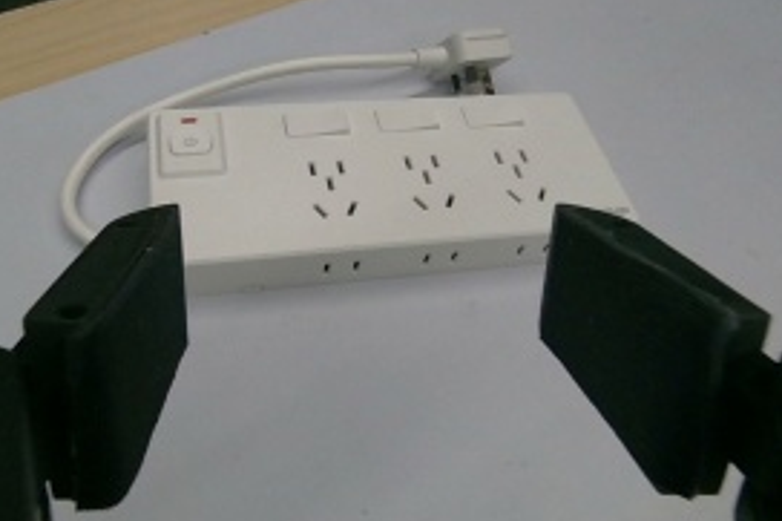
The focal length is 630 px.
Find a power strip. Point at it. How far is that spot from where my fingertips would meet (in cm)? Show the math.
Where the fingertips would meet: pixel (378, 286), depth ≈ 11.4 cm
Power strip: pixel (332, 194), depth ≈ 27.0 cm
Forward = object depth - fingertip depth = 27.0 - 11.4 = 15.6 cm
Right of the fingertips ≈ -0.7 cm
Down from the fingertips ≈ -2.9 cm
Straight-line distance = sqrt(forward^2 + right^2 + down^2) = sqrt(15.6^2 + (-0.7)^2 + (-2.9)^2) = 15.9 cm
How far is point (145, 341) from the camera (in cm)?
8.4
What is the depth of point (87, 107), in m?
0.32
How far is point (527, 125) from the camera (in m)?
0.30
